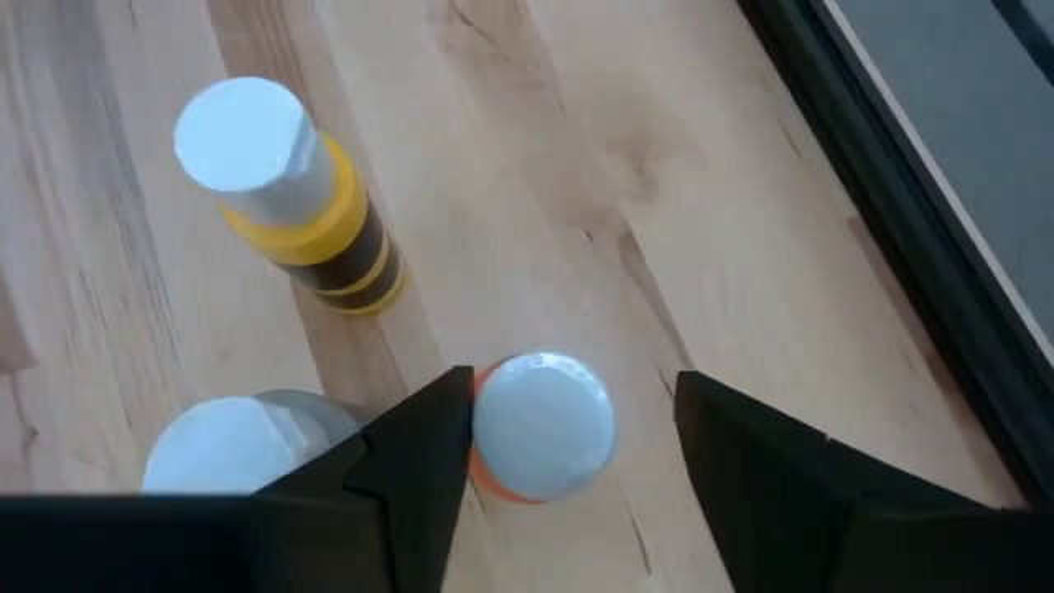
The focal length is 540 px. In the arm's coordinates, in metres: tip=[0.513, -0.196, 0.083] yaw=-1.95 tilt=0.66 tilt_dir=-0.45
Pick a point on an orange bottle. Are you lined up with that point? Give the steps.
Orange bottle: pixel (539, 427)
Going straight down, the gripper lands at: (579, 390)
Gap right in the picture: about -0.009 m
Gap up in the picture: about -0.008 m
Picture right, in the arm's axes = (cos(yaw), sin(yaw)) = (cos(-1.95), sin(-1.95)) = (-0.370, -0.929)
Picture up, in the arm's axes = (-sin(yaw), cos(yaw)) = (0.929, -0.370)
Move = gap right * picture right + gap up * picture up = -0.009 * (-0.370, -0.929) + (-0.008) * (0.929, -0.370) = (-0.004, 0.011) m
Goal = tip + move = (0.513, -0.196) + (-0.004, 0.011) = (0.509, -0.185) m
Distance to move = sqrt((-0.004)^2 + 0.011^2) = 0.012 m
Lined up (within 0.02 m)? 0.012 < 0.02, so yes
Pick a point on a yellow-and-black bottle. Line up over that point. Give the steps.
Yellow-and-black bottle: pixel (295, 195)
Going straight down, the gripper lands at: (579, 390)
Gap right in the picture: about -0.062 m
Gap up in the picture: about 0.041 m
Picture right, in the arm's axes = (cos(yaw), sin(yaw)) = (cos(-1.95), sin(-1.95)) = (-0.370, -0.929)
Picture up, in the arm's axes = (-sin(yaw), cos(yaw)) = (0.929, -0.370)
Move = gap right * picture right + gap up * picture up = -0.062 * (-0.370, -0.929) + 0.041 * (0.929, -0.370) = (0.061, 0.042) m
Goal = tip + move = (0.513, -0.196) + (0.061, 0.042) = (0.574, -0.154) m
Distance to move = sqrt(0.061^2 + 0.042^2) = 0.074 m
Lined up to begin with (within 0.02 m)? 0.074 >= 0.02, so no
